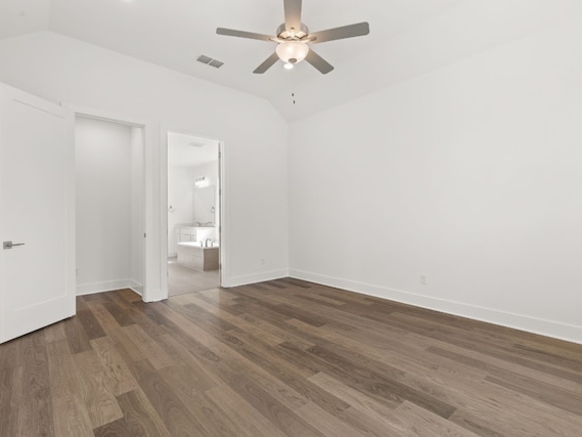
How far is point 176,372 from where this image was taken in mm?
2292

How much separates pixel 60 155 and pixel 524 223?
511cm

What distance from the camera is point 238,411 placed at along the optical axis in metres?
1.83

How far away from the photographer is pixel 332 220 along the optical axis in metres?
5.12

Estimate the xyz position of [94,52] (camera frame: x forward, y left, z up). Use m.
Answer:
(3.77, 2.48, 2.09)

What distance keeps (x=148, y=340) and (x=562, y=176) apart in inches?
169

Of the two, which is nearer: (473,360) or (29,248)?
(473,360)

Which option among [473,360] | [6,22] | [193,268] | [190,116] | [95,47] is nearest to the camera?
[473,360]

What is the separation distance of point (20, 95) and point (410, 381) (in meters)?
4.40

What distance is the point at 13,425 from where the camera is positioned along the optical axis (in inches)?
66.9

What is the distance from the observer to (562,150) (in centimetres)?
293

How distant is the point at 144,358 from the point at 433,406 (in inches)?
86.6

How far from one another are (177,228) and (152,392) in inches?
312

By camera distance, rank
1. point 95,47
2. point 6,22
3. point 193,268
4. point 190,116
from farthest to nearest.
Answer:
point 193,268 → point 190,116 → point 95,47 → point 6,22

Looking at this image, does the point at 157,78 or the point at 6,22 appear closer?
the point at 6,22

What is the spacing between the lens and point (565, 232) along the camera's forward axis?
2.93m

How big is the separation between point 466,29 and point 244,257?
431 cm

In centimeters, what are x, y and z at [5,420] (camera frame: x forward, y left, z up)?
(174, 167, -118)

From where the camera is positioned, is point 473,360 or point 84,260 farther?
point 84,260

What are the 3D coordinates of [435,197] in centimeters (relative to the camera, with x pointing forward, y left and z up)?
(385, -184, 28)

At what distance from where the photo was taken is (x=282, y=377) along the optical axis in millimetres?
2223

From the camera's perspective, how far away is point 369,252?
457 centimetres

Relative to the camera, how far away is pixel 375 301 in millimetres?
4195
